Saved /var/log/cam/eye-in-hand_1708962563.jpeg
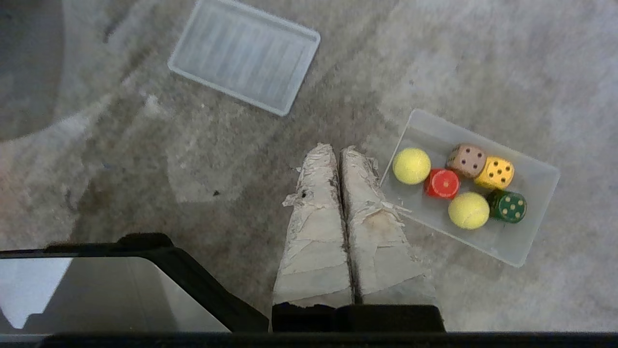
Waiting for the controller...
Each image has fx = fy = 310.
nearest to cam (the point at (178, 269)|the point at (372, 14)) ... the point at (178, 269)
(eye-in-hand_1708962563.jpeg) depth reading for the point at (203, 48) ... 64.5 cm
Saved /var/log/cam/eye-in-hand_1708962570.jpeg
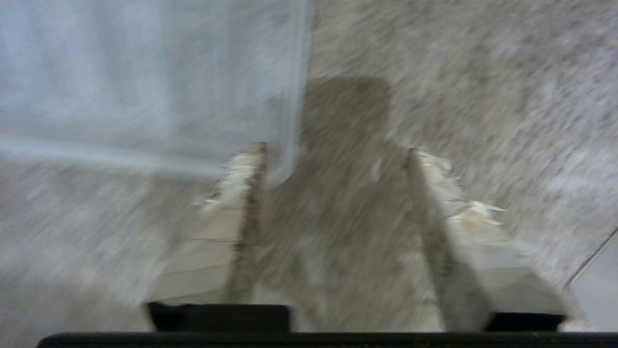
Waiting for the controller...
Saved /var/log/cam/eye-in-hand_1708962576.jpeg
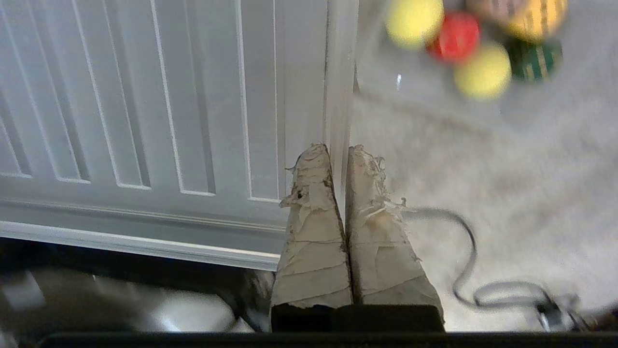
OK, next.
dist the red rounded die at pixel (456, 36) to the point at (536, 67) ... 12.2 cm
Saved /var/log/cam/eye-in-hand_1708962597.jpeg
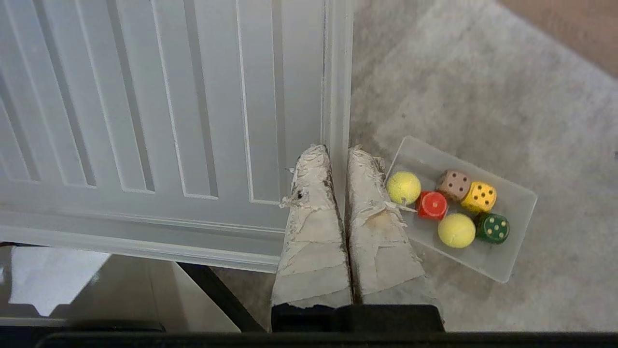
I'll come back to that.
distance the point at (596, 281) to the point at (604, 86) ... 42.6 cm
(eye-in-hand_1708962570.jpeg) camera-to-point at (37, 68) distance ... 17.0 cm
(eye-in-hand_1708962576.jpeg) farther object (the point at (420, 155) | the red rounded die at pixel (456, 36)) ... the point at (420, 155)
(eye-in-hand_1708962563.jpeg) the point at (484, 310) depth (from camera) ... 56.9 cm
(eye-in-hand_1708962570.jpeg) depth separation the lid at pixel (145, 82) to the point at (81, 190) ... 4.1 cm
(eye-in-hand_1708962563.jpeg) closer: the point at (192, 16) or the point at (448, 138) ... the point at (448, 138)
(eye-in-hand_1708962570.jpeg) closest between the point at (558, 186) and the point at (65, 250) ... the point at (558, 186)
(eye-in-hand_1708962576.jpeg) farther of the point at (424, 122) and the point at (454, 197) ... the point at (454, 197)
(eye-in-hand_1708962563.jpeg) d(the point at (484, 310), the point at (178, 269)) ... 54.0 cm
